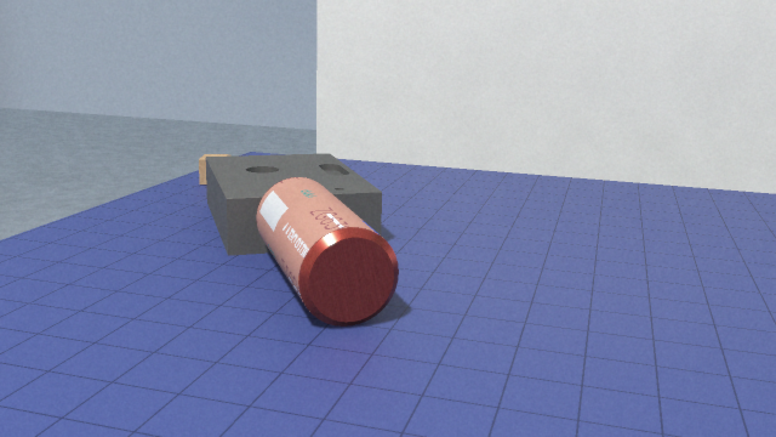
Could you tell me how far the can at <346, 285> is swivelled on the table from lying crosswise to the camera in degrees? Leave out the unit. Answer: 71
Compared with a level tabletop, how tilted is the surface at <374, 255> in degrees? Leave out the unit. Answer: 90
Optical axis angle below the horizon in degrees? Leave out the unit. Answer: 15
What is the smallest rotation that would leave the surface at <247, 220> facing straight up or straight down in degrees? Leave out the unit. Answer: 90
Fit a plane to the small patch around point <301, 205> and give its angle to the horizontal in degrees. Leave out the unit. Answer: 26
